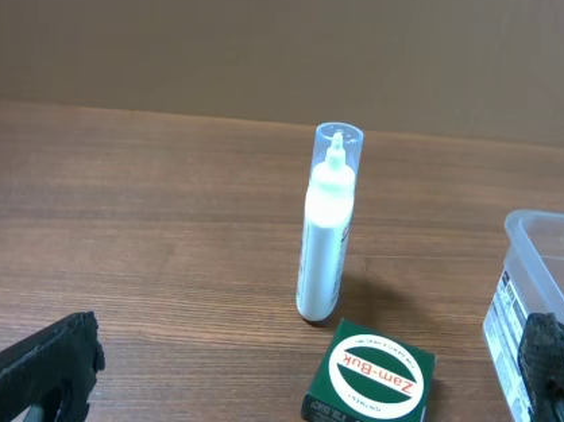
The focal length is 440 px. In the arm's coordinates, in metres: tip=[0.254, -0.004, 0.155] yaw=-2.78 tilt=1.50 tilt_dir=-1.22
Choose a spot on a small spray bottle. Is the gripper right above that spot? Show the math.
Small spray bottle: at (336, 151)
Where the gripper would land: below the image
Error right in the image ≈ 0.020 m
Error up in the image ≈ 0.177 m
Image right, in the arm's axes = (cos(yaw), sin(yaw)) = (cos(-2.78), sin(-2.78)) = (-0.935, -0.354)
Image up, in the arm's axes = (-sin(yaw), cos(yaw)) = (0.354, -0.935)
Move = error right × image right + error up × image up = 0.020 × (-0.935, -0.354) + 0.177 × (0.354, -0.935) = (0.044, -0.173) m
Target = tip + move = (0.254, -0.004) + (0.044, -0.173) = (0.298, -0.177) m
Length of the move = √(0.044² + (-0.173)²) = 0.179 m
Lined up (within 0.02 m)? 0.179 ≥ 0.02, so no
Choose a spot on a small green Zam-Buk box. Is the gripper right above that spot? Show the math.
Small green Zam-Buk box: at (370, 387)
Where the gripper would land: below the image
Error right in the image ≈ 0.050 m
Error up in the image ≈ 0.091 m
Image right, in the arm's axes = (cos(yaw), sin(yaw)) = (cos(-2.78), sin(-2.78)) = (-0.935, -0.354)
Image up, in the arm's axes = (-sin(yaw), cos(yaw)) = (0.354, -0.935)
Move = error right × image right + error up × image up = 0.050 × (-0.935, -0.354) + 0.091 × (0.354, -0.935) = (-0.015, -0.103) m
Target = tip + move = (0.254, -0.004) + (-0.015, -0.103) = (0.239, -0.107) m
Length of the move = √((-0.015)² + (-0.103)²) = 0.104 m
Lined up (within 0.02 m)? 0.104 ≥ 0.02, so no
